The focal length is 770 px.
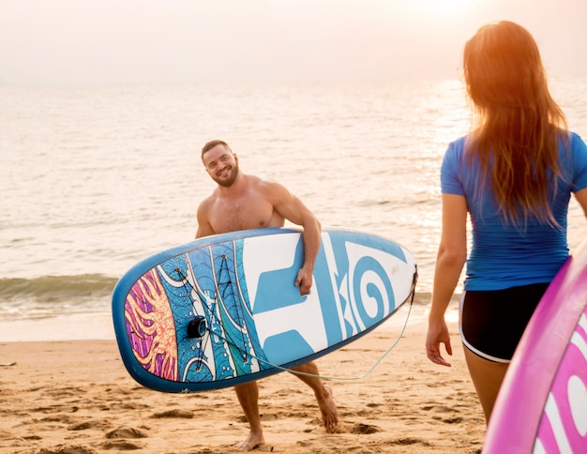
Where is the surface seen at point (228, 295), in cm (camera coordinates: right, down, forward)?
(-37, 39, 437)

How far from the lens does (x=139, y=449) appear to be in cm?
412

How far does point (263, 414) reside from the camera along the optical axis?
15.9ft

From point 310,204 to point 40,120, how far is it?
3496cm

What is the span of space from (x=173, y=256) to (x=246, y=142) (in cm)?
2931

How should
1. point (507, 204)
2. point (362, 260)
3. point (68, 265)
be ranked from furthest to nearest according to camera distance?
point (68, 265), point (362, 260), point (507, 204)

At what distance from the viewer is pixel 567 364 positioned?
1.84m

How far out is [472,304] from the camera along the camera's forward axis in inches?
87.3

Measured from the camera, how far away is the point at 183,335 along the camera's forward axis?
4.13m

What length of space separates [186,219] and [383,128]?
803 inches

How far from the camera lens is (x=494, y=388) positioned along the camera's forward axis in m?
2.19

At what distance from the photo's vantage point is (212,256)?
4.36 m

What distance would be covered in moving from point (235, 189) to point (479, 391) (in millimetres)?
2354

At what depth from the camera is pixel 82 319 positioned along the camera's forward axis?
28.7 feet

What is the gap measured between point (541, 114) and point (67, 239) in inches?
512

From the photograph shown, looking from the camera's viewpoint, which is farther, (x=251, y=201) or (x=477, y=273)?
(x=251, y=201)

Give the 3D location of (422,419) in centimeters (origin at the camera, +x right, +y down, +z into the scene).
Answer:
(75, 112, 446)

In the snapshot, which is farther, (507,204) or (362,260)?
(362,260)

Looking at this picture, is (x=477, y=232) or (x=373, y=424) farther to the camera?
(x=373, y=424)

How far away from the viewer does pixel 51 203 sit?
18.3m

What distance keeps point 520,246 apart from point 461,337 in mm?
321

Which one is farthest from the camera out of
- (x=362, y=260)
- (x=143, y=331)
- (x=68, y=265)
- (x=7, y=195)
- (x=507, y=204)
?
(x=7, y=195)

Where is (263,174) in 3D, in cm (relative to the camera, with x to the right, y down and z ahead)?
(-93, -162, 2347)
